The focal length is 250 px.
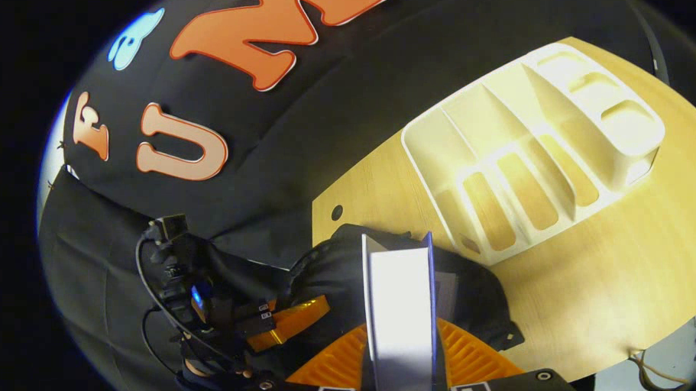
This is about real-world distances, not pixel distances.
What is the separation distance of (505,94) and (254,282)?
1013 mm

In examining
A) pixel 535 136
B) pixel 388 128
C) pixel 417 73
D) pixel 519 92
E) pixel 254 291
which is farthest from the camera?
pixel 254 291

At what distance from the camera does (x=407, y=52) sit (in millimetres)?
431

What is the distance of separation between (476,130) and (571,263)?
285 millimetres

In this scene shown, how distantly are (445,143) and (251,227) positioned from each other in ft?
2.717

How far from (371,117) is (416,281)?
0.568 m

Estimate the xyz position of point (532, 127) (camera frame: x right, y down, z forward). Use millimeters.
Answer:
(321, -155, 337)

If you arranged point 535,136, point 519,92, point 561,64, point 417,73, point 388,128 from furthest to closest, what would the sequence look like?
point 388,128
point 417,73
point 535,136
point 519,92
point 561,64

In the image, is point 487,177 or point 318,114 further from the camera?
point 318,114

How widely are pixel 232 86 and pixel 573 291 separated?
0.730m

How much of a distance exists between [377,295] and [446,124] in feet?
1.106

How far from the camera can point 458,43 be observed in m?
0.405

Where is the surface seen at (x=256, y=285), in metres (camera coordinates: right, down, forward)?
(-0.378, 0.383, 0.864)

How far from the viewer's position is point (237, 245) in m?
0.974

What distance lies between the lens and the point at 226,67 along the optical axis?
38.6 cm

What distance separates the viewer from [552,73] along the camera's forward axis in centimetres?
21.0

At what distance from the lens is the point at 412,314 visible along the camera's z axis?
98 mm

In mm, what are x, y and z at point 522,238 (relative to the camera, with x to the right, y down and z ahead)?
(266, 71, 303)

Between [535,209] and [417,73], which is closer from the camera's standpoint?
[535,209]

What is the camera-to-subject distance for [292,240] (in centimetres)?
102.6

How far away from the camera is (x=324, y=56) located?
0.421 metres

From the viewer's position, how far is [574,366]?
0.140m

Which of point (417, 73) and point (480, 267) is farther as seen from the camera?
point (417, 73)
